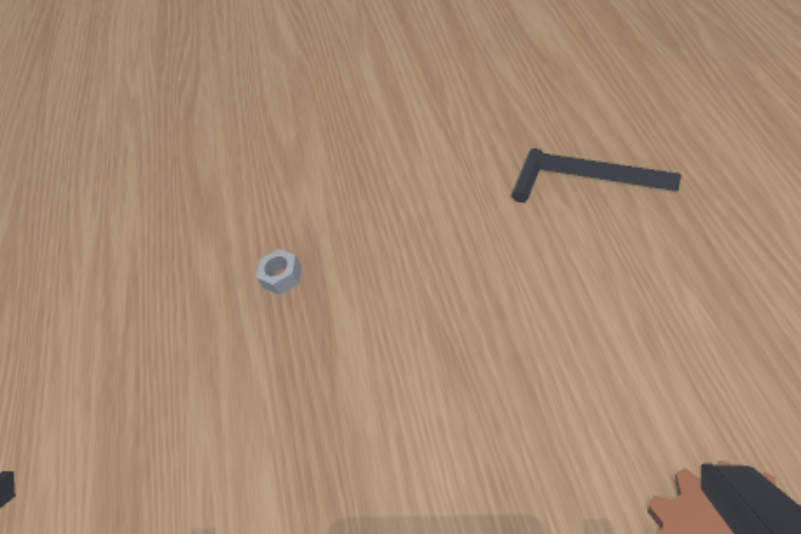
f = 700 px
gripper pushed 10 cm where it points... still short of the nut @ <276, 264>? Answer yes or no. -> Yes.
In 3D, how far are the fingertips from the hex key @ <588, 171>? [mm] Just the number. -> 218
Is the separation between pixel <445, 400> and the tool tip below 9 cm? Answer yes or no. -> No.
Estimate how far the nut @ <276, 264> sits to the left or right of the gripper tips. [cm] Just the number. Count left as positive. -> +6.0
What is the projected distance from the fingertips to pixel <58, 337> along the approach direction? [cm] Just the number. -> 19.6
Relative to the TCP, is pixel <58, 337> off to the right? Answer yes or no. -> No.
